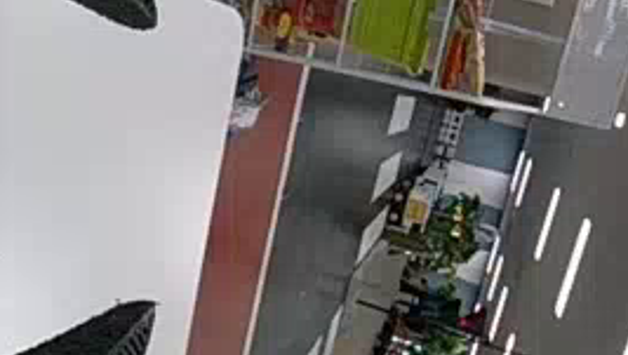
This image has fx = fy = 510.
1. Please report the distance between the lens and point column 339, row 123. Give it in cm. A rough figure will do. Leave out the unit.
423
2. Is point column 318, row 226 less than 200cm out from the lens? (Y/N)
N.
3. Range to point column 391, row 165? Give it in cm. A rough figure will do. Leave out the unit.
758
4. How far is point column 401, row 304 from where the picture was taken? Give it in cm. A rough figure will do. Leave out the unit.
1042
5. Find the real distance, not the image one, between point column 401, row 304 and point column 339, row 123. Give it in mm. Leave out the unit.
7086
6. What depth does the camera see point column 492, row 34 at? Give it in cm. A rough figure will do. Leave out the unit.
193
